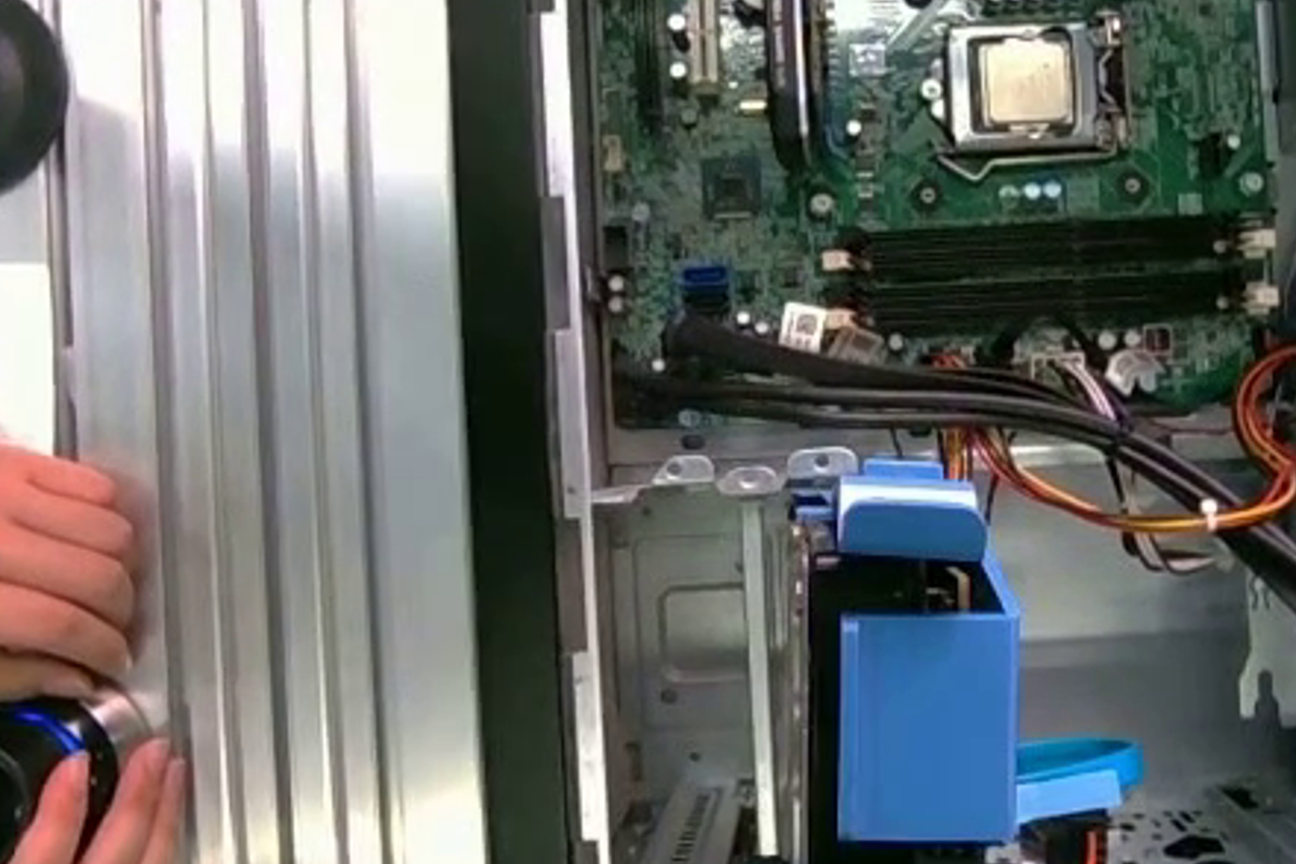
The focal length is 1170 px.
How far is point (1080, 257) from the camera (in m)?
0.418
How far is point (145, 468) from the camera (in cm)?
44.5
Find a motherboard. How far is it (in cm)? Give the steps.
Position in the image: (927, 101)
Endpoints: (594, 96), (1258, 74)
Span in pixels = √((1258 − 594)² + (96 − 74)²) = 664 px
True span ≈ 24.3 cm
Distance = focal length × true span ÷ span in pixels = 1170 × 24.3 ÷ 664 = 42.8 cm
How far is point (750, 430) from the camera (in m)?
0.431
